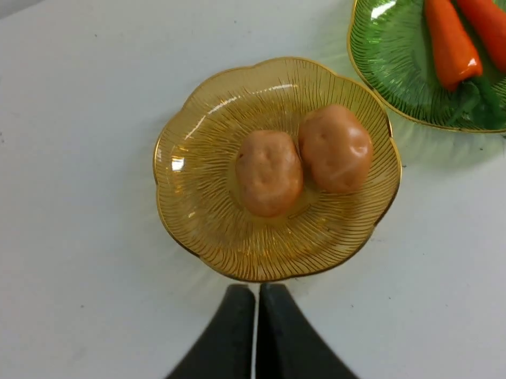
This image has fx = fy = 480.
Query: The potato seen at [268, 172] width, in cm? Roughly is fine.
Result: It measures about 6 centimeters.
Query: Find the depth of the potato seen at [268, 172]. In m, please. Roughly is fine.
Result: Approximately 0.45 meters.
